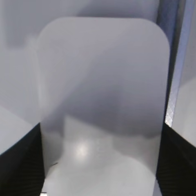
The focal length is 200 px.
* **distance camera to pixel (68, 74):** 0.094 meters
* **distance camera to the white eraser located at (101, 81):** 0.095 meters
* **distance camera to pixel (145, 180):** 0.112 meters
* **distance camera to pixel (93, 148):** 0.105 meters
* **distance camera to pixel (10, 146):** 0.161 meters
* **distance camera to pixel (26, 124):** 0.153 meters
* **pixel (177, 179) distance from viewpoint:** 0.085 meters
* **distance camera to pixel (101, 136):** 0.103 meters
